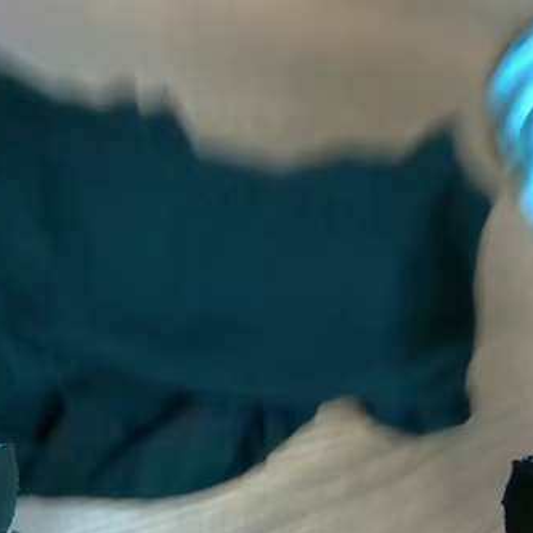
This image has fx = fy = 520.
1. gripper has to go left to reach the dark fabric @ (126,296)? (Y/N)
Y.
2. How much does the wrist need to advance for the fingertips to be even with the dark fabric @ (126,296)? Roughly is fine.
8 inches.
